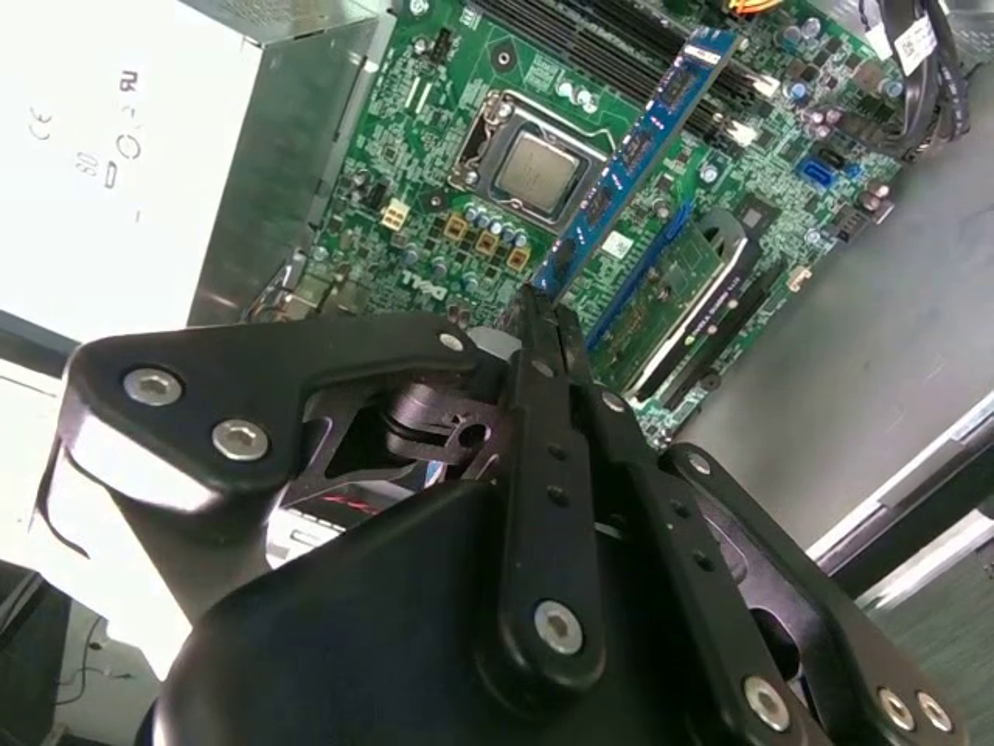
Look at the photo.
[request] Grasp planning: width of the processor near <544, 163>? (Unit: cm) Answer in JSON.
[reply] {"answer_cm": 3.6}
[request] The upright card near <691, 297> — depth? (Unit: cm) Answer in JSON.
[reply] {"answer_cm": 26.4}
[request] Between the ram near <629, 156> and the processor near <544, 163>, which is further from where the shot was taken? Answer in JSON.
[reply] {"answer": "processor"}
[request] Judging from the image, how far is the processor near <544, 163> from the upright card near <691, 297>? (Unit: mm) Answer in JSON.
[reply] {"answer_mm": 99}
